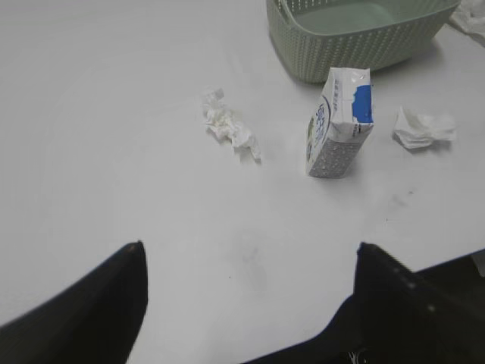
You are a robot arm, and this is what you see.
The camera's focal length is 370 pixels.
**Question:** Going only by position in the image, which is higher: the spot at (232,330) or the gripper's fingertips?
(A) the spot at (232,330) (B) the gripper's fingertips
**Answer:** (B)

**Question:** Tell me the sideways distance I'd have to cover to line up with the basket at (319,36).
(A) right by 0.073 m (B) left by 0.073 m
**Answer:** (A)

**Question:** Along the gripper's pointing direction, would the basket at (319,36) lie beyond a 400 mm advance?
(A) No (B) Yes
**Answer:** (A)

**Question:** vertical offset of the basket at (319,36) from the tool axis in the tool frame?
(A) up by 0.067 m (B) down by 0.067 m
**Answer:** (A)

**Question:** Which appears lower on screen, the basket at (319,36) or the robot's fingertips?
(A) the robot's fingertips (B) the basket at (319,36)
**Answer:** (A)

